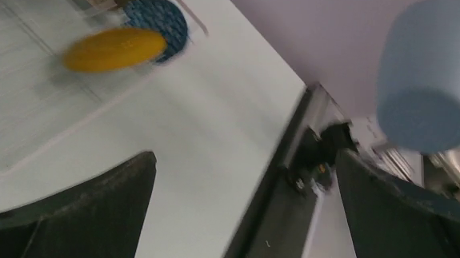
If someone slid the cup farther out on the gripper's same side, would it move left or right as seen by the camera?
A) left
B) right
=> B)
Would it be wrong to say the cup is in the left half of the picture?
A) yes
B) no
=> A)
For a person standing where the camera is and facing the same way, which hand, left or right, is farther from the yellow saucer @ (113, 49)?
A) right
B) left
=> A)
